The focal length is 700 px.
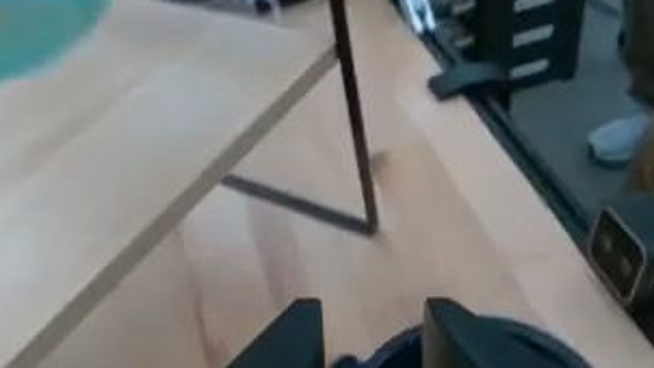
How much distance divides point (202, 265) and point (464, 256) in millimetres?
170

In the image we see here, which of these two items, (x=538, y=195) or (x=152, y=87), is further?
(x=538, y=195)

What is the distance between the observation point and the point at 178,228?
490mm

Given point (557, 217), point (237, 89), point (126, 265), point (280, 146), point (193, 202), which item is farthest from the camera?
point (280, 146)

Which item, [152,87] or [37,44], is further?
[152,87]

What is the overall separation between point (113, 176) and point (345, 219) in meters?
0.199

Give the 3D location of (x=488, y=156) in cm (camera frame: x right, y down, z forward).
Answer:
(11.4, -1.9, 50.1)

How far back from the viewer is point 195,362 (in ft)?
1.321

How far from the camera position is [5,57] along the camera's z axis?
0.198 metres

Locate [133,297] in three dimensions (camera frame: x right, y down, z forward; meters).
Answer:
(-0.126, 0.074, 0.448)

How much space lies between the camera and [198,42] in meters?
0.381

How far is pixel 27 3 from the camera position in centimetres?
17.7

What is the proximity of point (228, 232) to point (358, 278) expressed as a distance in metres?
0.102

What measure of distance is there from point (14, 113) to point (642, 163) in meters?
0.661

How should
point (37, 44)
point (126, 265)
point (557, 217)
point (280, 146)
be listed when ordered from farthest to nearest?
point (280, 146) > point (557, 217) > point (126, 265) > point (37, 44)

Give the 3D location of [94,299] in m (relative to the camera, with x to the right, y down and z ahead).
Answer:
(-0.089, 0.044, 0.263)

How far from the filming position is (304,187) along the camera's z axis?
1.656ft

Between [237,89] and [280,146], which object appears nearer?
[237,89]

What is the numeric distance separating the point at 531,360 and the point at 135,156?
0.258 m

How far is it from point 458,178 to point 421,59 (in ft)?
0.511

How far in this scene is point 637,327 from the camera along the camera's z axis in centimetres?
38.0

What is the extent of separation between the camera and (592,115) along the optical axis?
1.726m

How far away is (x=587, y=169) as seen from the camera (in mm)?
1595
